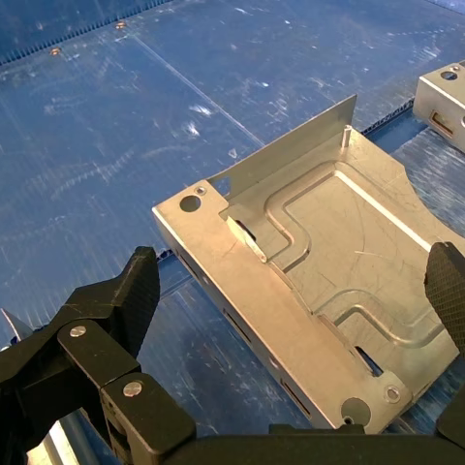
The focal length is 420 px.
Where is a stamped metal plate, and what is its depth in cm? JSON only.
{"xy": [303, 249], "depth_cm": 18.6}
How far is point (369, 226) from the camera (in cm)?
19.0
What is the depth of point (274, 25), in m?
0.311
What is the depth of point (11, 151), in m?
0.245
